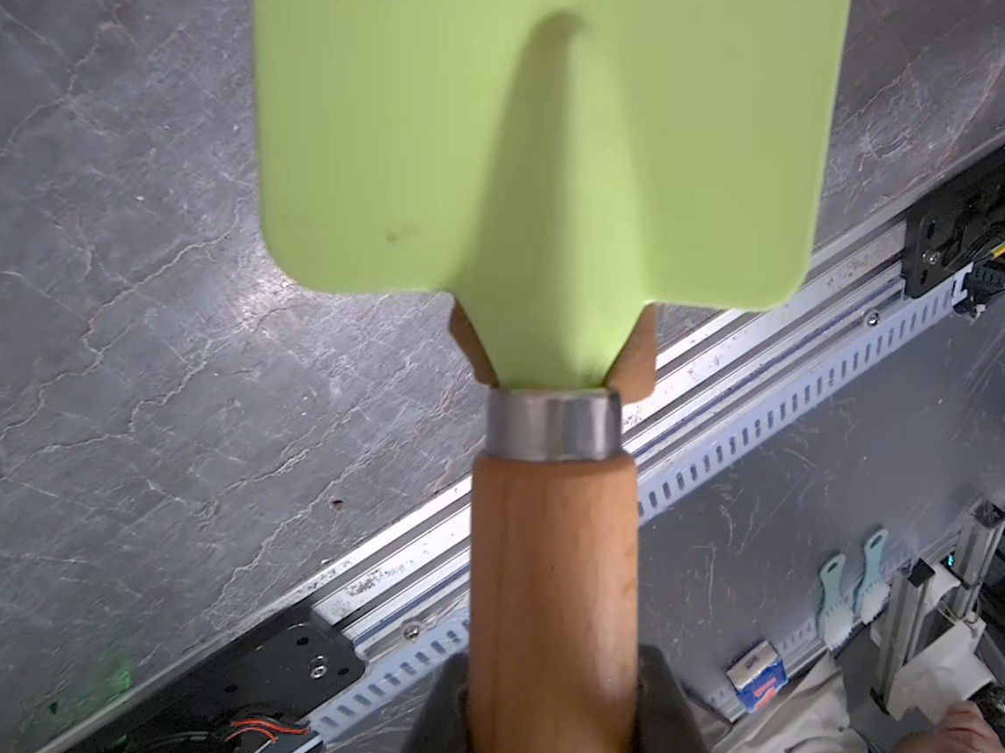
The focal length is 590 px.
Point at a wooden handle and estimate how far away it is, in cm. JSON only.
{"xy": [551, 693], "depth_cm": 6.8}
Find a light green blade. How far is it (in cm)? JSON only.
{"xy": [551, 33], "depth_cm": 7.0}
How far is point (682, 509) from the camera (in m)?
0.418
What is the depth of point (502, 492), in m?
0.070
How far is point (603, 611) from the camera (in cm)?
6.9
